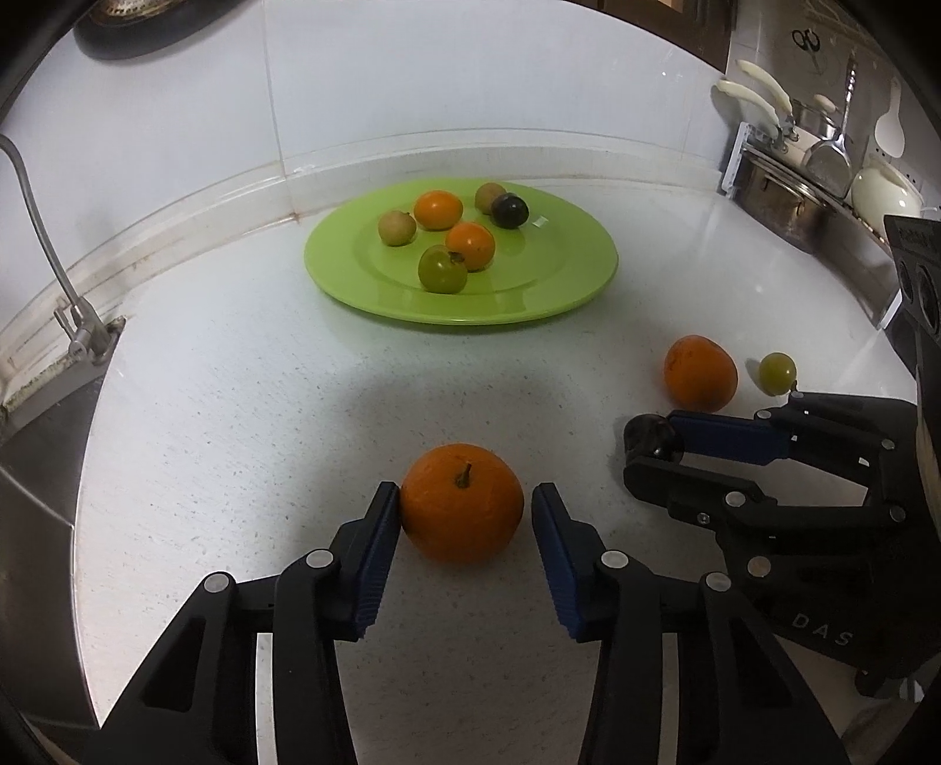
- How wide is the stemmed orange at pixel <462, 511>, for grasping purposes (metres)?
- 0.038 m
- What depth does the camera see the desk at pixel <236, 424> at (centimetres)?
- 15.1 cm
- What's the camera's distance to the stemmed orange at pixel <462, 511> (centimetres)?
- 9.8 cm
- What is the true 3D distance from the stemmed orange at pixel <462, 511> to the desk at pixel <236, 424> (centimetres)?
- 12.5 cm
